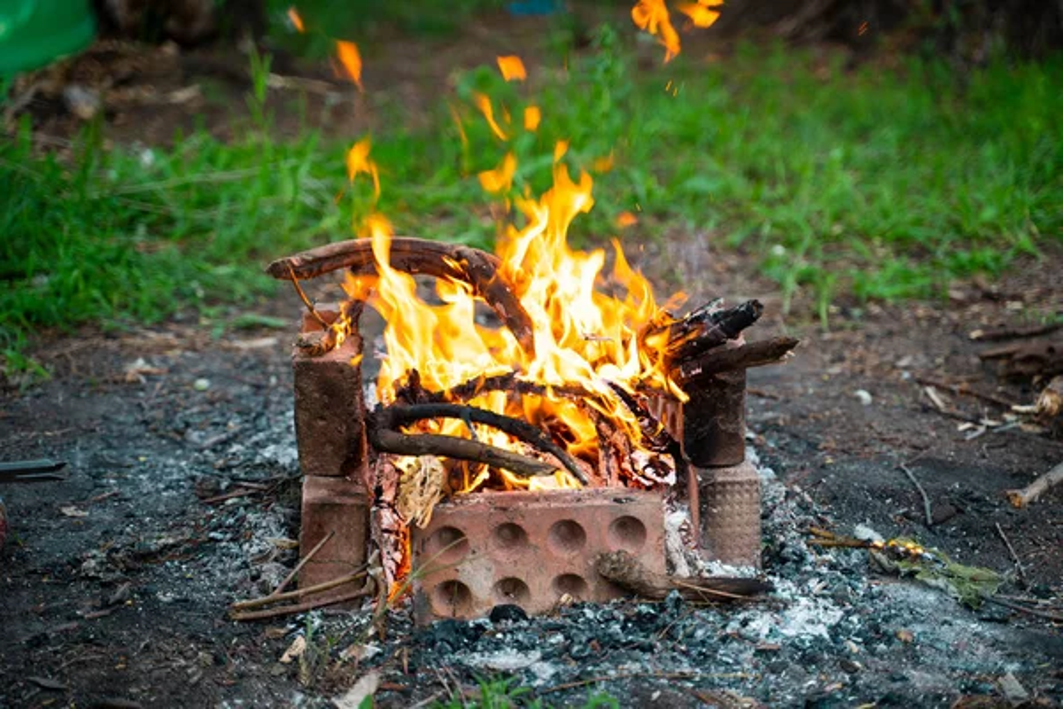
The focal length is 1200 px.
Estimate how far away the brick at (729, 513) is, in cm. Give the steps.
Opposite edges: (745, 460), (745, 566)
Physical size ≈ 28.5 cm
Size in pixels = 566 - 460 = 106 px
Distance from the camera = focal length · physical size / size in pixels = 1200 · 28.5 / 106 = 322.6 cm
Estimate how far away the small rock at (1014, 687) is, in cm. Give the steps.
Opposite edges: (1001, 675), (1022, 702)
Physical size ≈ 7.7 cm
Size in pixels = √((1022 - 1001)² + (702 - 675)²) = 34 px
Distance from the camera = focal length · physical size / size in pixels = 1200 · 7.7 / 34 = 271.8 cm
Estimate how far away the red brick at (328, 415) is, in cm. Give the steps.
Opposite edges: (325, 352), (331, 477)
Physical size ≈ 31.2 cm
Size in pixels = √((331 - 325)² + (477 - 352)²) = 125 px
Distance from the camera = focal length · physical size / size in pixels = 1200 · 31.2 / 125 = 299.5 cm
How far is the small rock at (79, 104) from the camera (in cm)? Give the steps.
Opposite edges: (63, 102), (101, 102)
Physical size ≈ 23.0 cm
Size in pixels = 101 - 63 = 38 px
Distance from the camera = focal length · physical size / size in pixels = 1200 · 23.0 / 38 = 726.3 cm
